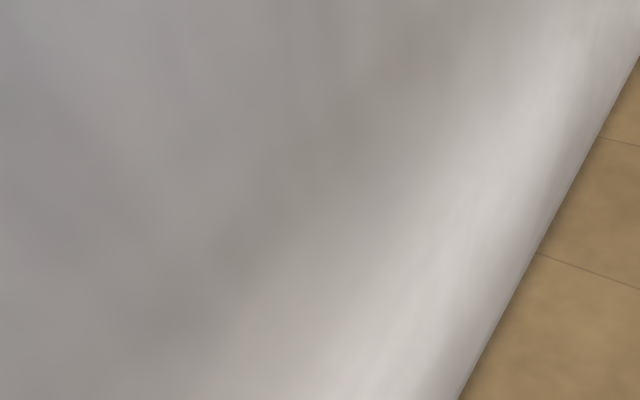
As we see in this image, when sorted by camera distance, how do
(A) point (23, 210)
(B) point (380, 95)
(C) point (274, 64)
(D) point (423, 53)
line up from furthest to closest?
(D) point (423, 53) → (B) point (380, 95) → (C) point (274, 64) → (A) point (23, 210)

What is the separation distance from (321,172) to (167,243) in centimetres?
14.3

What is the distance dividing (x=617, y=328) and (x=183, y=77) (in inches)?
43.66

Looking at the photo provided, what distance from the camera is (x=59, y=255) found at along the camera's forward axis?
0.25 meters

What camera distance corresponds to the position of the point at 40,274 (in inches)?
9.49

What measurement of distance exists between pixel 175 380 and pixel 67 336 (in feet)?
0.31

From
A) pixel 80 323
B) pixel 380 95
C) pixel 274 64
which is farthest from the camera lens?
pixel 380 95

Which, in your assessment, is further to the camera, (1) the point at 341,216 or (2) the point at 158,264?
(1) the point at 341,216

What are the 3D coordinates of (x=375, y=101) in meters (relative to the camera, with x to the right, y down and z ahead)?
(0.045, -0.079, 0.436)

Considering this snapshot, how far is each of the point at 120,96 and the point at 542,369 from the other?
1.05 metres

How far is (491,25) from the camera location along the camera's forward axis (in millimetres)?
591

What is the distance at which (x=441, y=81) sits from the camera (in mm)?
529

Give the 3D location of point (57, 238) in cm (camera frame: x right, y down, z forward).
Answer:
(-11.8, 1.7, 24.2)

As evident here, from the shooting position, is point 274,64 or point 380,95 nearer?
point 274,64

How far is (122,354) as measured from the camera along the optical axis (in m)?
0.30

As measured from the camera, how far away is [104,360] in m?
0.29

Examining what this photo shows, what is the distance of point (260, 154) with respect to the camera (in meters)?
0.34

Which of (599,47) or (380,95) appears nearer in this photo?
(380,95)

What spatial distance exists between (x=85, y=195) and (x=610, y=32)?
4.052ft

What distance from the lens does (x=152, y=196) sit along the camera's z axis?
0.28m

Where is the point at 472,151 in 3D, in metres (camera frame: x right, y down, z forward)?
(0.189, -0.060, 0.670)

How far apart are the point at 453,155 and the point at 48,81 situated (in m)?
0.48

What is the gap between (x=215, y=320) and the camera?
1.164 ft
